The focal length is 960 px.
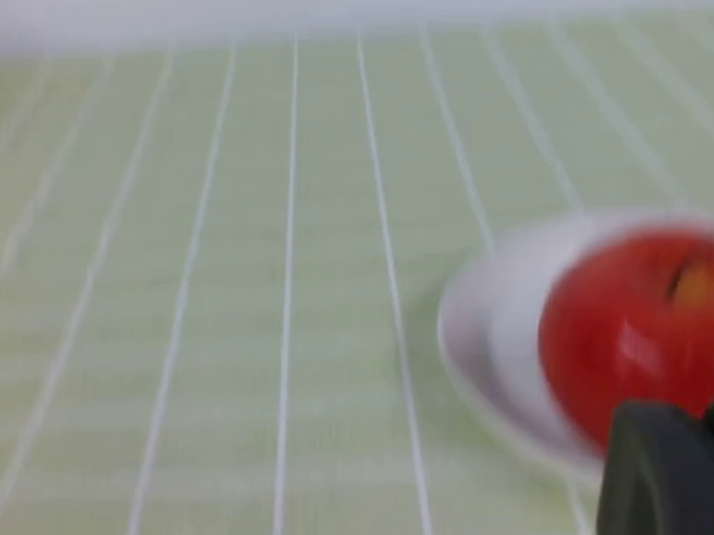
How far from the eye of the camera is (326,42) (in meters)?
0.738

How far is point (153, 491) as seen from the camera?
1.078 ft

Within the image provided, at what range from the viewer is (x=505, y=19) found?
2.473 ft

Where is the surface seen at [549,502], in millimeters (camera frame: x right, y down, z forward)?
(62, 76, 315)

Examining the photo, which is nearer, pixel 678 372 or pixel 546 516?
pixel 678 372

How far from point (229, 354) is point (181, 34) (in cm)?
42.3

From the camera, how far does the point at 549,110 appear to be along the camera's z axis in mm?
598

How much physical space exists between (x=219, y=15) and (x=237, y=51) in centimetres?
3.4

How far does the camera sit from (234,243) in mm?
478

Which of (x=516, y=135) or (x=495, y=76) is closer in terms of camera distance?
(x=516, y=135)

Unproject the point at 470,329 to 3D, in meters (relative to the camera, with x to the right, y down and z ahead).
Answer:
(0.045, 0.025, 0.386)

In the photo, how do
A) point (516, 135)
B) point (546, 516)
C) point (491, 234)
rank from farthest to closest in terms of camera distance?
point (516, 135), point (491, 234), point (546, 516)

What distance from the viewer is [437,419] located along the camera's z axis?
1.159ft

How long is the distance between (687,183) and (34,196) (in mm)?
353

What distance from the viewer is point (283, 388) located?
1.228 ft

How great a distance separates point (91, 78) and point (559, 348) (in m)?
0.502

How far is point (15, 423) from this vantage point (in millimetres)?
365

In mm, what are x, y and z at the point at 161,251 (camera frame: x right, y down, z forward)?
(-98, -8, 476)

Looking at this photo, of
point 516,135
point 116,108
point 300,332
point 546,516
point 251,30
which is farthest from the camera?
point 251,30

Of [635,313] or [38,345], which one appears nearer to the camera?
[635,313]

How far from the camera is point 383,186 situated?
20.63 inches

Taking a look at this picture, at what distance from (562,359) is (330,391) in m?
0.102

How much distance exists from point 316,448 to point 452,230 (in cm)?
16.8
